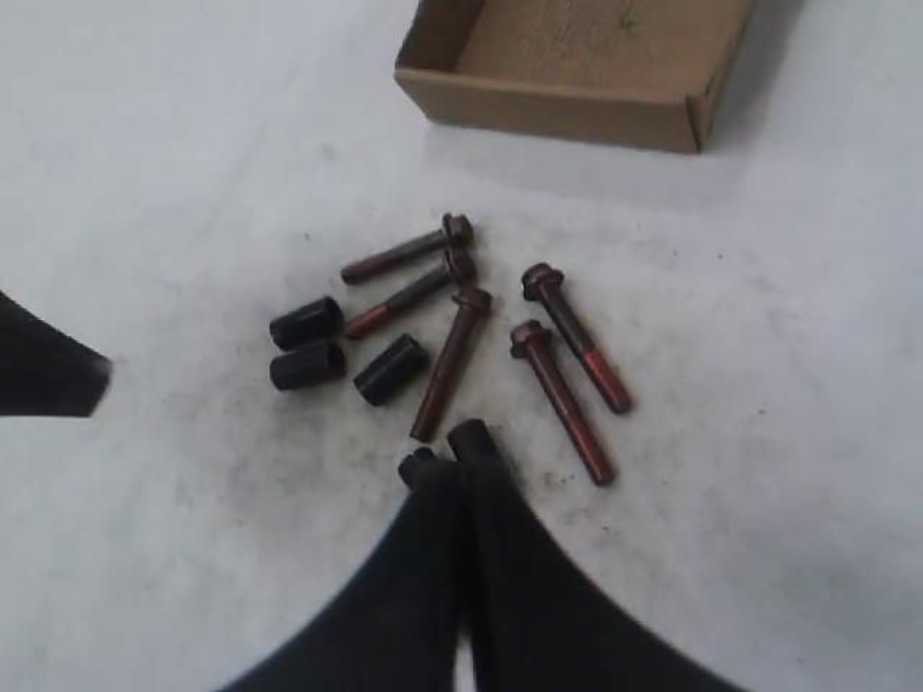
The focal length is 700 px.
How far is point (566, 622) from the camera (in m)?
0.071
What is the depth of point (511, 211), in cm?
34.7
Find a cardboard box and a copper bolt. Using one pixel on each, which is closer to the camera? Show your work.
Cardboard box: at (600, 71), depth ≈ 35.4 cm
Copper bolt: at (472, 302), depth ≈ 32.0 cm
Compare the depths: 32.0 < 35.4
Closer to the camera: copper bolt
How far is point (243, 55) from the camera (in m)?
0.477
